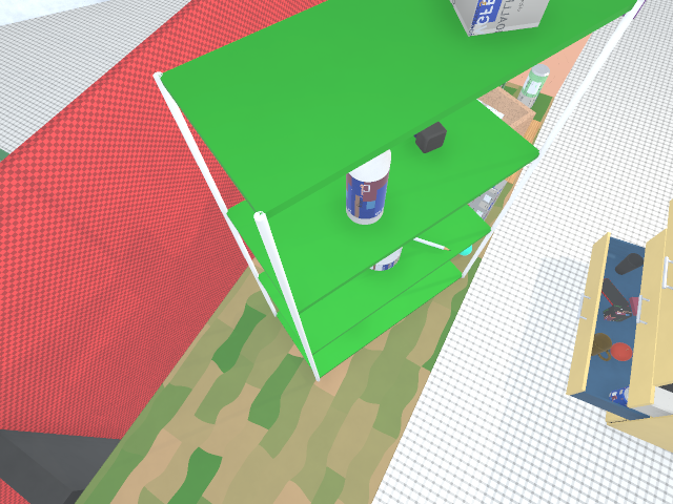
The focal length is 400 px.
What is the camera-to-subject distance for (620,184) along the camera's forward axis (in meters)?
2.220

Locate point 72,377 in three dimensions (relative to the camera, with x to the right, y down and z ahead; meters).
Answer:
(-0.676, 0.321, 1.030)

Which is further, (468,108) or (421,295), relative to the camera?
(421,295)

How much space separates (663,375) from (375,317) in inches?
36.36

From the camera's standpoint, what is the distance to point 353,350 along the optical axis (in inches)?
37.33

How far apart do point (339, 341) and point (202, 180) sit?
60.2 centimetres

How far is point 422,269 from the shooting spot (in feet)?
2.578

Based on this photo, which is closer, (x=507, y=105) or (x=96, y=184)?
(x=96, y=184)

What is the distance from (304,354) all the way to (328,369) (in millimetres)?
66

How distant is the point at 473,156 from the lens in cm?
61.6

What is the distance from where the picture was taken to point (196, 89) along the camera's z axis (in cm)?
36.5

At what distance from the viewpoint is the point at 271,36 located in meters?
0.397

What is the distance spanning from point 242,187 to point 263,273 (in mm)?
489

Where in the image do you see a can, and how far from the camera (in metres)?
(533, 84), 1.212 metres

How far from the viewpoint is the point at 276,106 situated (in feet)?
1.157

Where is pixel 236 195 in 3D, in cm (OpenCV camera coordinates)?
(-33.5, -18.8, 134.6)

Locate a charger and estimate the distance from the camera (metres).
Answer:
[430,138], 0.590 metres

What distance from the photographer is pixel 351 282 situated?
2.545 feet

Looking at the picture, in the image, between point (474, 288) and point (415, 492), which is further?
point (474, 288)
